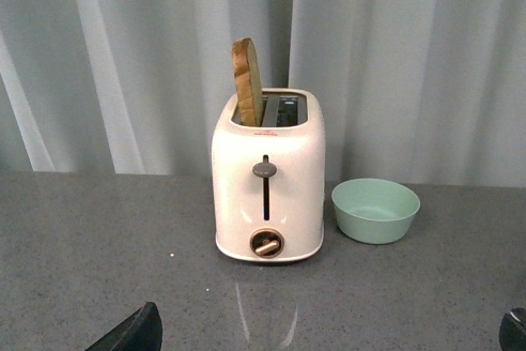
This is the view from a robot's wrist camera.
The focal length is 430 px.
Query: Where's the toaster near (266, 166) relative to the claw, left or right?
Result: To line up with the toaster near (266, 166), the gripper must shift left.
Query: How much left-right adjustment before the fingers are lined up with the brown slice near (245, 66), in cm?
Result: To line the gripper up with the brown slice near (245, 66), it needs to move 5.7 centimeters left.
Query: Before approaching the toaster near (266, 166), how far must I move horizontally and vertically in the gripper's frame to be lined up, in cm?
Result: To line the gripper up with the toaster near (266, 166) in its own frame, it should move 3.1 centimeters left and 9.0 centimeters down.
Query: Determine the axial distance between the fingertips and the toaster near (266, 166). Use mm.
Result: The gripper's remaining advance to be level with the toaster near (266, 166) is 329 millimeters.
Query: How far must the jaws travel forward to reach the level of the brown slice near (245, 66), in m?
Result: In the pointing direction, the distance still to close between the jaws and the brown slice near (245, 66) is 0.425 meters.
